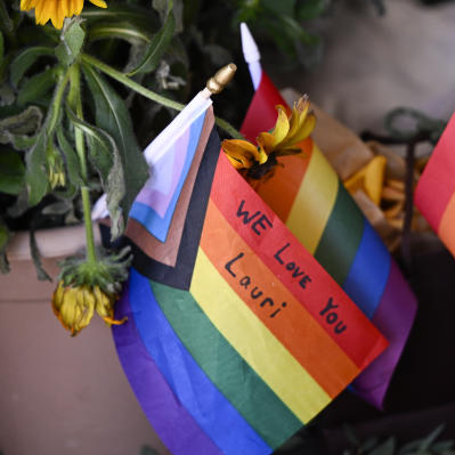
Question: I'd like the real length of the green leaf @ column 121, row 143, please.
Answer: Roughly 7.1 cm

